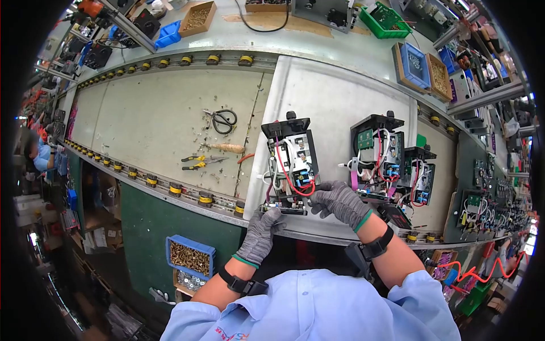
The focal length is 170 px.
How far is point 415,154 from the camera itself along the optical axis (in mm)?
394

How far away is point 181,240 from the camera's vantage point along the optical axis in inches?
20.67

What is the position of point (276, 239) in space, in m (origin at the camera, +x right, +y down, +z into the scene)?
(-0.008, 0.288, 0.700)

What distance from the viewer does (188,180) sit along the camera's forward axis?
0.632 meters

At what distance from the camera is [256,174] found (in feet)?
1.824

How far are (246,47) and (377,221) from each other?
701 millimetres

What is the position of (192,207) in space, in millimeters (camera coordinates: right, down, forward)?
(-308, 128, 559)

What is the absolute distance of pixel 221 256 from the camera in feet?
1.836

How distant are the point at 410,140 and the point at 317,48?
1.636ft

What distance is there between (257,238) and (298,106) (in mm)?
418

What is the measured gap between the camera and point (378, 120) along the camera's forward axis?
377mm

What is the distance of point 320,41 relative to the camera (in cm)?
52.5

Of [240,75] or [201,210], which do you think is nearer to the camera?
[201,210]

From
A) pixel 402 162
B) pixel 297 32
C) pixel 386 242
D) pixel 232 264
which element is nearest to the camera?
pixel 386 242

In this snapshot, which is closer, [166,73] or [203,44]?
[203,44]

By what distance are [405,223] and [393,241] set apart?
190 millimetres

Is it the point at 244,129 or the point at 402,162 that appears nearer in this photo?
the point at 402,162

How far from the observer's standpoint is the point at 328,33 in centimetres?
52.4

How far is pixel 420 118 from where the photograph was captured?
0.531m

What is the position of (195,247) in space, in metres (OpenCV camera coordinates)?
(-0.296, 0.272, 0.530)

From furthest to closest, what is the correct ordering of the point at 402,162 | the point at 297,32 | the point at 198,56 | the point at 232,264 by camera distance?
the point at 198,56 > the point at 297,32 > the point at 402,162 > the point at 232,264

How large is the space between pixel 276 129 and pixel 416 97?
0.626 m

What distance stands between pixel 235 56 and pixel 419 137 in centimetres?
86.8
